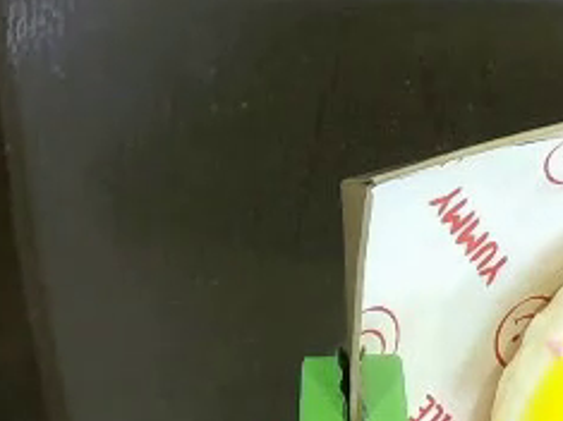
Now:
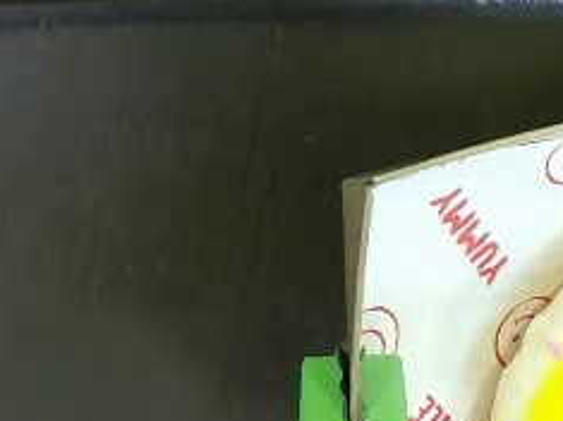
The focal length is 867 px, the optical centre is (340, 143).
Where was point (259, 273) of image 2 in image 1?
[331, 113]
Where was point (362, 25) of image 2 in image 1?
out of view
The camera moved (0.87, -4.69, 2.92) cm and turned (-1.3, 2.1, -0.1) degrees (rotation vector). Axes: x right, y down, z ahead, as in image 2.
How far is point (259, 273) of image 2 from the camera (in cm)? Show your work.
Same point in image 1: (331, 113)
Lens distortion: small
Without the rotation = (331, 113) rotated by (1.3, -2.1, 0.1) degrees = (299, 93)
Shift in y = 93 − 273 = -180 px
Pixels from centre = 93 − 143 = -50 px
Depth = (focal length × move down − pixels from centre × move ahead) / shift = (867 × (-4.69) − (-50) × 2.92) / (-180) = (-4066.23 − (-146)) / (-180) = -3920.23 / (-180) = 21.8 cm
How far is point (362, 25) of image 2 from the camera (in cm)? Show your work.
Same point in image 1: out of view, so can't triangulate
Depth by eye ≈ 20.1 cm
